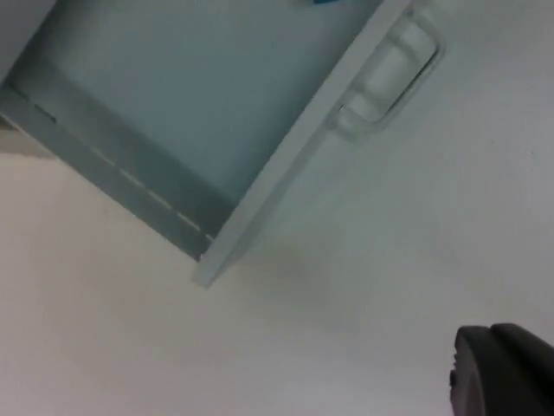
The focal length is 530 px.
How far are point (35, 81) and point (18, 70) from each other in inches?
0.71

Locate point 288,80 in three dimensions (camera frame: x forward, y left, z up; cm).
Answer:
(35.6, -0.5, 9.2)

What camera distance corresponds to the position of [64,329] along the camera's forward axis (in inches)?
15.99

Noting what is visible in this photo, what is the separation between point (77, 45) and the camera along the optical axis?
370 millimetres

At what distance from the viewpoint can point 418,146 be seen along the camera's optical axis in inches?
13.25

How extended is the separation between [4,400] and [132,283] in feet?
0.490

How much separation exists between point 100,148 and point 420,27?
226 mm

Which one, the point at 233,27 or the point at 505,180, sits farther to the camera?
the point at 233,27

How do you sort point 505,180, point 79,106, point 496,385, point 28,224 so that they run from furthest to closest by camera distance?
1. point 28,224
2. point 79,106
3. point 505,180
4. point 496,385

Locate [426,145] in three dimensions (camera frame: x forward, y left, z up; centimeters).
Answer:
(33.5, -9.2, 4.6)

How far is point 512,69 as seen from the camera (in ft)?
1.060

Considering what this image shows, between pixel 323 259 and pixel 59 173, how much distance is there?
212mm

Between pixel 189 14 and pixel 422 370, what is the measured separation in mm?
284

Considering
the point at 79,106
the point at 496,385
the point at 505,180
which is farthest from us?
the point at 79,106

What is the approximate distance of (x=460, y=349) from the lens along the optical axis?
11.7 centimetres

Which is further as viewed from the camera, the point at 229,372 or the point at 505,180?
the point at 229,372

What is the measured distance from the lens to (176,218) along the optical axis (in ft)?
1.104

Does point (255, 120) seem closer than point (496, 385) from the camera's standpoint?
No

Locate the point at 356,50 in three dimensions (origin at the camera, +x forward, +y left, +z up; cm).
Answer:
(27.9, -3.9, 8.7)

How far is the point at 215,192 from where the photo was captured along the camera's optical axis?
365 mm

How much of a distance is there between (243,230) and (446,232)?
0.128m

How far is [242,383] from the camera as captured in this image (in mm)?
368

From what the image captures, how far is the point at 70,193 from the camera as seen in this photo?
0.403m
